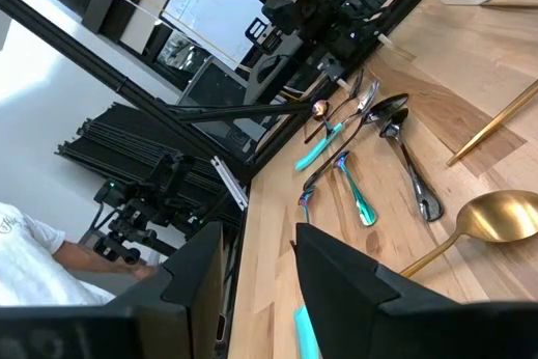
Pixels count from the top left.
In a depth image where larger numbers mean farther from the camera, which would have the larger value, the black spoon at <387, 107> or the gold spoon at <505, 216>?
The black spoon
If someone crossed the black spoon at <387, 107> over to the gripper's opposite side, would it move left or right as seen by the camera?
Left
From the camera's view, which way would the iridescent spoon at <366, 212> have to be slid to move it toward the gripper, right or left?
Left
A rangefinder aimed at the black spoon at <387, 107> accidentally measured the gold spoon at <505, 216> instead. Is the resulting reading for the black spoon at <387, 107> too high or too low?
Too low
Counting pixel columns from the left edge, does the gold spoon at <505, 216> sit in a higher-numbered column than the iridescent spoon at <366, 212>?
Yes
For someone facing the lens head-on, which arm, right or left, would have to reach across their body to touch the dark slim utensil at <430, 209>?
Right
